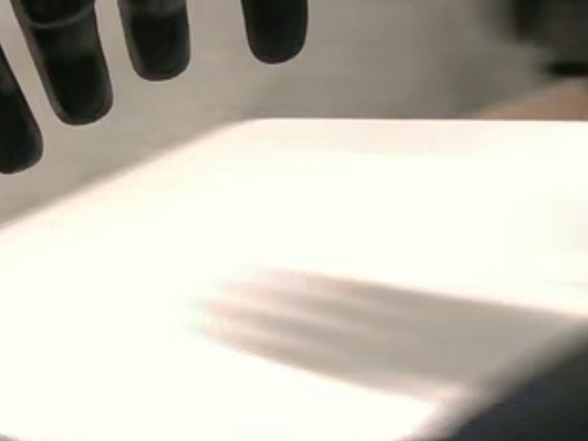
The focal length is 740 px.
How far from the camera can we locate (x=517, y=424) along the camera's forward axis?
0.29 meters

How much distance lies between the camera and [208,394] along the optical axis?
0.37 m

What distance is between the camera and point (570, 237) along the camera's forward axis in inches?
17.67

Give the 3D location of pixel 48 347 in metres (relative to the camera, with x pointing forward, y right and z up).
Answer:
(0.461, -0.155, -0.080)

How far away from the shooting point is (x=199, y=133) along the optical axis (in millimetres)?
968

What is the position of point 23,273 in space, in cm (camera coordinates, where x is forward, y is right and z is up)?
(61.0, -22.3, -4.4)

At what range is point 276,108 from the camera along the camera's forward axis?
41.84 inches

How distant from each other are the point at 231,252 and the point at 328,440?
0.25 meters

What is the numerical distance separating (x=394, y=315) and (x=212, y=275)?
15.5 centimetres

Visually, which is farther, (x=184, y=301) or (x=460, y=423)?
(x=184, y=301)

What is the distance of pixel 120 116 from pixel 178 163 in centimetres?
9.4

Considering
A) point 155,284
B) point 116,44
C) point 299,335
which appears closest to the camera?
point 299,335

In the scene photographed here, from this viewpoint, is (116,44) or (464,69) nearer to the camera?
(116,44)

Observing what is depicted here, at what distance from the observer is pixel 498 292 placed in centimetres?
40.1

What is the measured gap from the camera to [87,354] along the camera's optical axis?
0.44 meters

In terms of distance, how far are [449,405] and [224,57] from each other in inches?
29.41

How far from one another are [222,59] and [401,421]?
2.441 feet

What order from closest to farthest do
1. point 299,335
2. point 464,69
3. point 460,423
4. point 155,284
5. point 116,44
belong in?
point 460,423, point 299,335, point 155,284, point 116,44, point 464,69

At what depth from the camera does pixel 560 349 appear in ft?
1.09

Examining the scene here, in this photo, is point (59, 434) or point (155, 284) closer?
point (59, 434)

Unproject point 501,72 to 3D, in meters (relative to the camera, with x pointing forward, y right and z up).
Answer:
(1.506, 0.409, 0.286)

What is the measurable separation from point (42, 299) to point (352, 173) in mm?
284

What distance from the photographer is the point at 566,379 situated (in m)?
0.31
